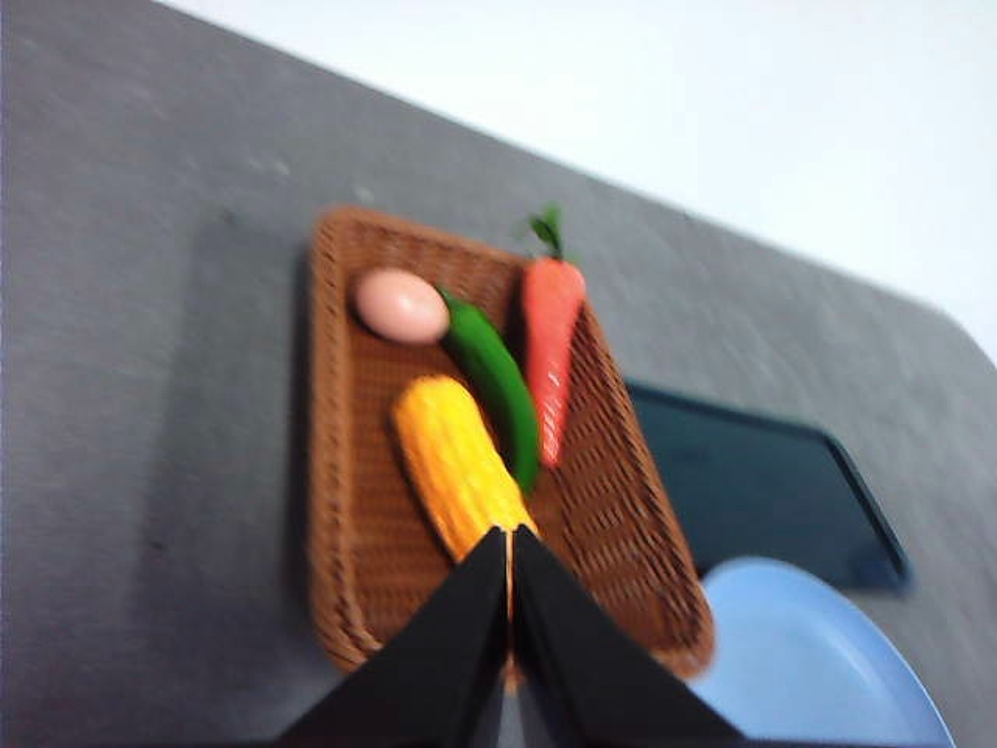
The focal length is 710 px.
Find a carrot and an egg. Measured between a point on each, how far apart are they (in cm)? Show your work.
Carrot: pixel (552, 281), depth ≈ 47.2 cm
Egg: pixel (399, 304), depth ≈ 43.4 cm
Difference across the image ≈ 9.8 cm
Depth difference = 47.2 − 43.4 = 3.8 cm
Distance = √(difference across the image² + depth difference²) = √(9.8² + 3.8²) = 10.5 cm
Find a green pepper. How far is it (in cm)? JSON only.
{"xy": [472, 342], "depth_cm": 45.0}
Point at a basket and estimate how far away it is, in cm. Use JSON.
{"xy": [603, 515], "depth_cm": 40.5}
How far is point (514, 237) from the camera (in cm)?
64.7
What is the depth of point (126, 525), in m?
0.313
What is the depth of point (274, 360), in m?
0.415
